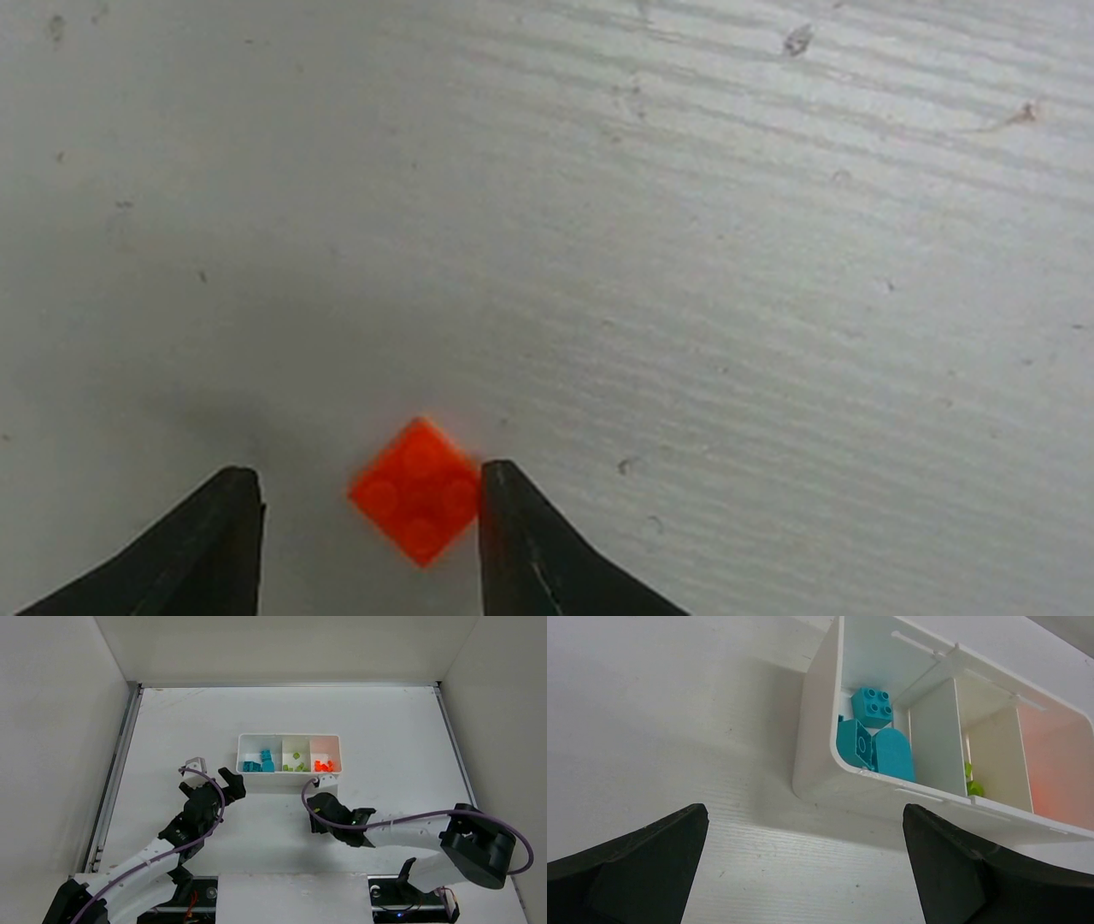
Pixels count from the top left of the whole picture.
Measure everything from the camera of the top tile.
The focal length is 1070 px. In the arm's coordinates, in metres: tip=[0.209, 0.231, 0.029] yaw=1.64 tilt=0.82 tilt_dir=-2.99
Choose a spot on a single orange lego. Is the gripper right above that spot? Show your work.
Single orange lego: at (420, 493)
Spot straight below the gripper: (373, 479)
Gap right in the image ≈ 0.007 m
Gap up in the image ≈ -0.002 m
Image right, in the arm's axes = (cos(yaw), sin(yaw)) = (cos(1.64), sin(1.64)) = (-0.069, 0.998)
Image up, in the arm's axes = (-sin(yaw), cos(yaw)) = (-0.998, -0.069)
Move = gap right × image right + gap up × image up = 0.007 × (-0.069, 0.998) + (-0.002) × (-0.998, -0.069) = (0.002, 0.007) m
Goal = tip + move = (0.209, 0.231) + (0.002, 0.007) = (0.211, 0.238) m
Length of the move = √(0.002² + 0.007²) = 0.007 m
Lined up (within 0.02 m)? 0.007 < 0.02, so yes
